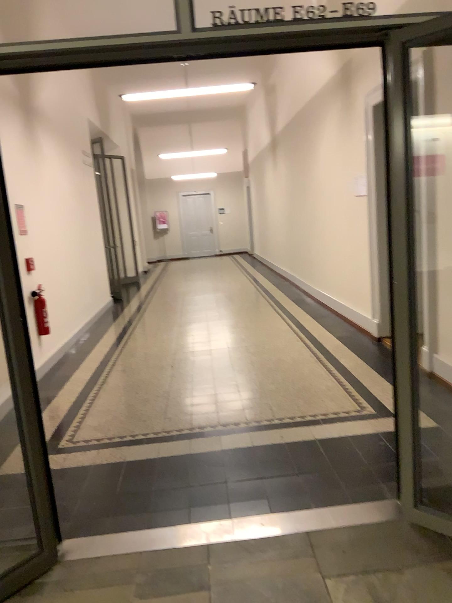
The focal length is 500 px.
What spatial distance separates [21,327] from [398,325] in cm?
159

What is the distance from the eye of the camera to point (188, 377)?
4.60 meters

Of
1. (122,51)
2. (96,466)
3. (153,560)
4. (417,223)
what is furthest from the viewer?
(417,223)

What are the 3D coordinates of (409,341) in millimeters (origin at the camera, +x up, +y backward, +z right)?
(-201, -2160, 796)

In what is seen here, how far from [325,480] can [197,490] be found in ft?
2.26

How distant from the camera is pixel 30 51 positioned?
1983 millimetres

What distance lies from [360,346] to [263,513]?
2.82 metres

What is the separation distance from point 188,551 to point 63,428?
1.74 meters

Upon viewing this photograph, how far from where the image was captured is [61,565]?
220 cm

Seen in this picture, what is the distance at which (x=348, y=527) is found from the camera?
90.4 inches

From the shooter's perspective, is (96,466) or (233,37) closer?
(233,37)

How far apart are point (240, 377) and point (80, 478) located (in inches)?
72.7

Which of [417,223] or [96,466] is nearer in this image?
[96,466]

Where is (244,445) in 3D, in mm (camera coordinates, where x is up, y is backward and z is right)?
(-956, -3186, 126)

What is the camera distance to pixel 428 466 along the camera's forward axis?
244cm

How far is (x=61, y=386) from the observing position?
4.56m

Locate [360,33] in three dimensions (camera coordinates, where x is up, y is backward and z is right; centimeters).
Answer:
(107, -205, 55)

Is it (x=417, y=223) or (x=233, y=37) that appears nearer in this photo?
(x=233, y=37)

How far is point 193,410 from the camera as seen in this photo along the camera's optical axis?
12.6ft

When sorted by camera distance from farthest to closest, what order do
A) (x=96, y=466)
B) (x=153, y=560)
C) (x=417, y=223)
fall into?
(x=417, y=223)
(x=96, y=466)
(x=153, y=560)

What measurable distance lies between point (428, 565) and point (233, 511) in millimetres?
910

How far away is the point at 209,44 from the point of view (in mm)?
2018

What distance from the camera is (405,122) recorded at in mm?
2016
